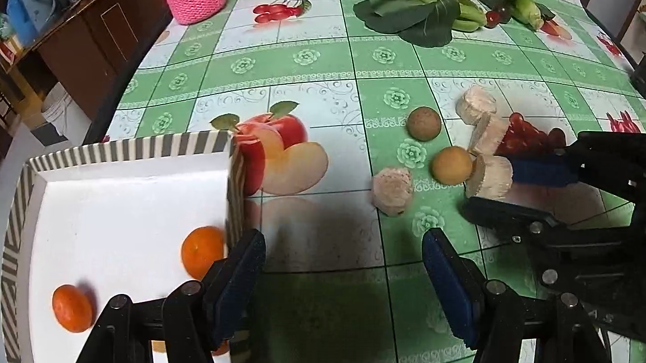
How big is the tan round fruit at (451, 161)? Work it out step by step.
True size ≈ 2.3 cm
Edge pixels: (451, 146), (451, 185)
Size in pixels = 185 − 146 = 39 px
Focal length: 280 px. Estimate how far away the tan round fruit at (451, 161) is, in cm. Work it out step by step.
Distance from the camera = focal length × true size / size in pixels = 280 × 2.3 / 39 = 16.5 cm
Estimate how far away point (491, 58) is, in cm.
23.0
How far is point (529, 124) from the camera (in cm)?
18.6
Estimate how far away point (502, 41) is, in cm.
24.8
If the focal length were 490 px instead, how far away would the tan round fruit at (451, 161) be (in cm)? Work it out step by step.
Distance from the camera = focal length × true size / size in pixels = 490 × 2.3 / 39 = 28.9 cm
